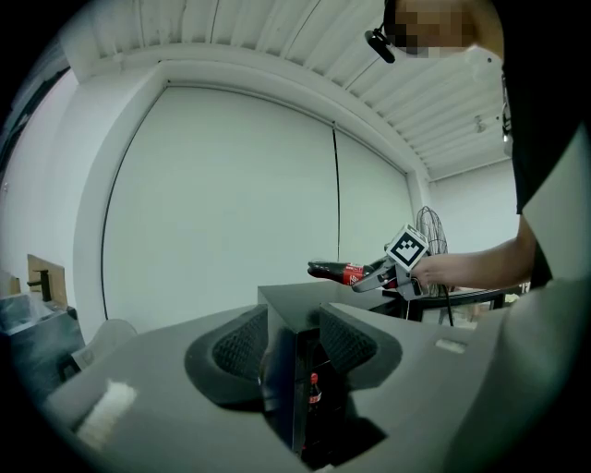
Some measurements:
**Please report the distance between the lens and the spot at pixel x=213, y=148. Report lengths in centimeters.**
77.0 centimeters, roughly.

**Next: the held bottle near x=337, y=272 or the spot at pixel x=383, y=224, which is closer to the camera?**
The held bottle near x=337, y=272, it seems.

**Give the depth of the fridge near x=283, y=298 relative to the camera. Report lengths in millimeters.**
Around 358 millimeters.

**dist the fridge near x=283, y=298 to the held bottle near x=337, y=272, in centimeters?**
I'd say 16.6 centimeters.

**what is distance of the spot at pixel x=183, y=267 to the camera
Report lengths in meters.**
Depth: 0.662 meters.

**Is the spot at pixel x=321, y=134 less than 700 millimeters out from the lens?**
No.

